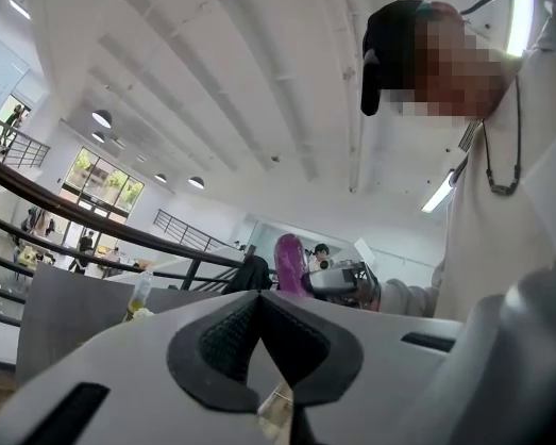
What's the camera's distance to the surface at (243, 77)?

Estimated at 6.7ft.

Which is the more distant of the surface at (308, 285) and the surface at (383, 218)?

The surface at (383, 218), I'd say.

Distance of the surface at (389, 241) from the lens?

I'd estimate 10.4ft.

